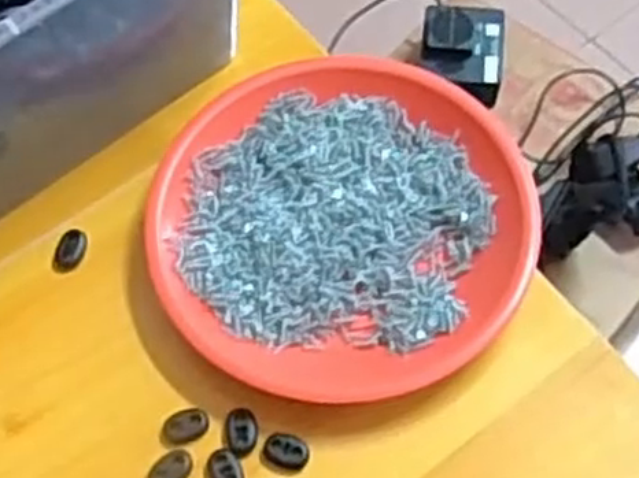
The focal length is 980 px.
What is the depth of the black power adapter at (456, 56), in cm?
87.8
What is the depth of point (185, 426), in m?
0.466
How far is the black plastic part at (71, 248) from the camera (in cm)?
52.4
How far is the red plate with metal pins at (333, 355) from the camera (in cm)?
51.4
